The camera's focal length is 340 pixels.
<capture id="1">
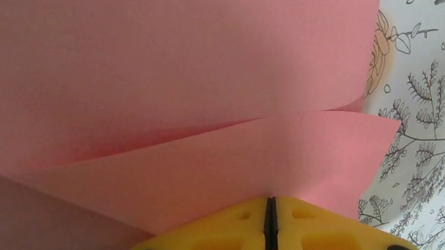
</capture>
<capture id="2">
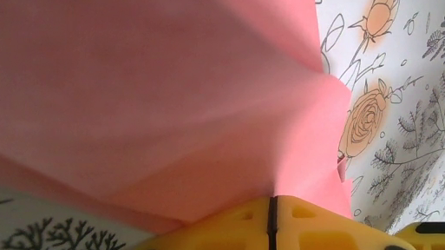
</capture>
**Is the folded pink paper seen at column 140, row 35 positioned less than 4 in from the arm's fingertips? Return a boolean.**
True

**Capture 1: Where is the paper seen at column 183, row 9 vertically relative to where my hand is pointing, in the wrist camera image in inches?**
Up by 2.2 in

